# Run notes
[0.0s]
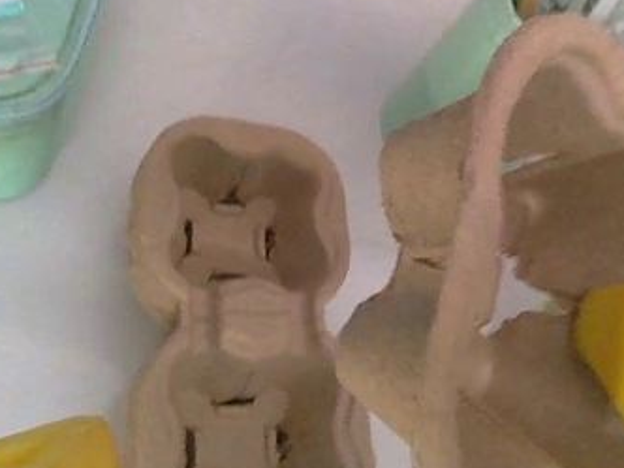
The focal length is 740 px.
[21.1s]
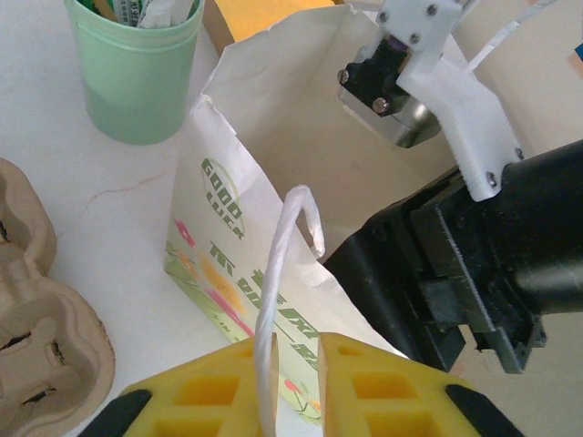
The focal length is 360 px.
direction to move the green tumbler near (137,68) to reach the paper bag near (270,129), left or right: right
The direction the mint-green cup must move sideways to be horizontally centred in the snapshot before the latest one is left.
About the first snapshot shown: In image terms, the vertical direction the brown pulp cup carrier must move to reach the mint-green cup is up.
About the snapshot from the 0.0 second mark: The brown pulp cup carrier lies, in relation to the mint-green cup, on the left side of it in the image.
